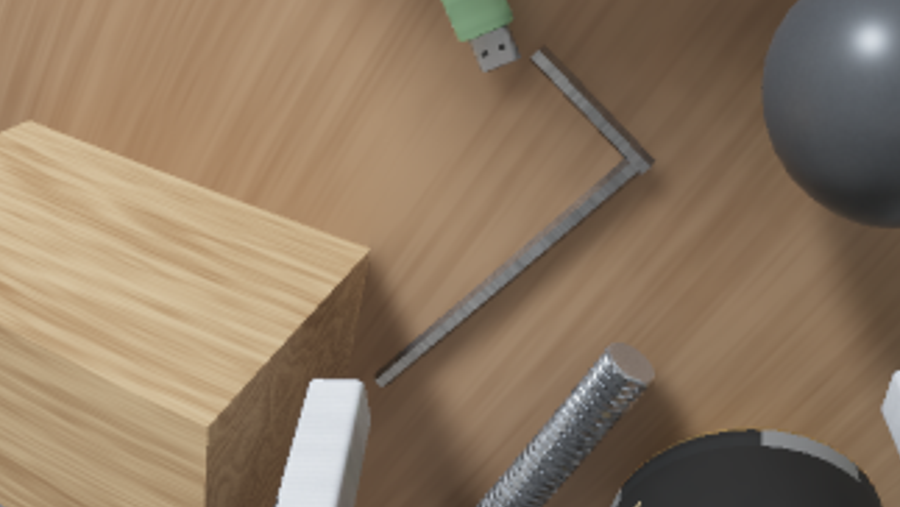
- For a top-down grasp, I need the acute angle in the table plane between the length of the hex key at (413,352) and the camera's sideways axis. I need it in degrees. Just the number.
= 48
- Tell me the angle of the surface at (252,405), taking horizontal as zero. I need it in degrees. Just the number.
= 90
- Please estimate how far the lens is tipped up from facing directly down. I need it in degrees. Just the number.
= 30
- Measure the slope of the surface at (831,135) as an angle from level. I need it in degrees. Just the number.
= 36
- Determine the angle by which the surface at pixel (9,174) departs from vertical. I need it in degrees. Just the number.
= 0
